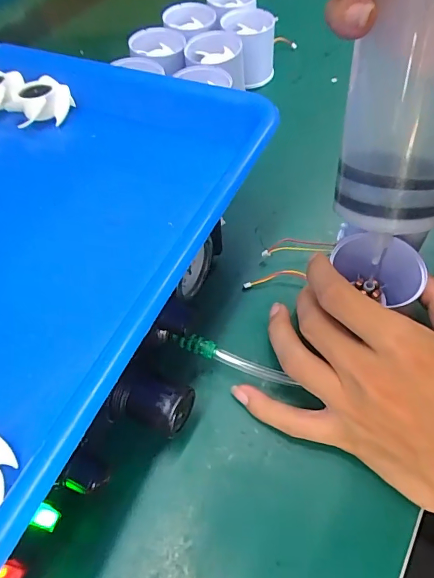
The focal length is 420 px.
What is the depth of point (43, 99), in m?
0.28
